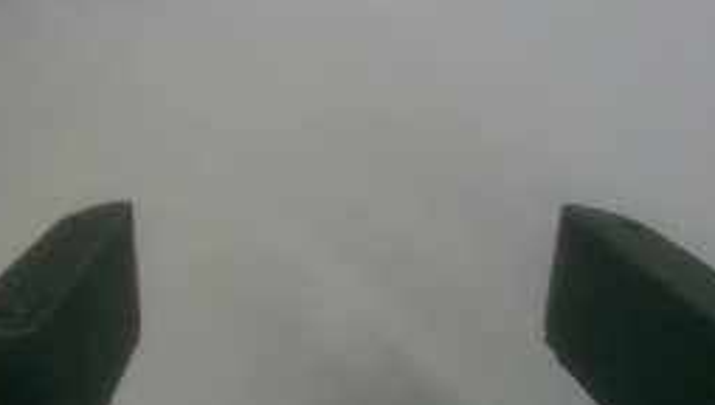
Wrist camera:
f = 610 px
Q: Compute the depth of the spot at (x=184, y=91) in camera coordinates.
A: 7.9 inches.
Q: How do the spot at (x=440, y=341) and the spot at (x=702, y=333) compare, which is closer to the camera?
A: The spot at (x=702, y=333).
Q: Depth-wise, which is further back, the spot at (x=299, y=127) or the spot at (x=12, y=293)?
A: The spot at (x=299, y=127).
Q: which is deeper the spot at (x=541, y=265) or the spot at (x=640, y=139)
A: The spot at (x=640, y=139).
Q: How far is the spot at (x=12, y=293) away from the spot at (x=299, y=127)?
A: 5.1 inches.
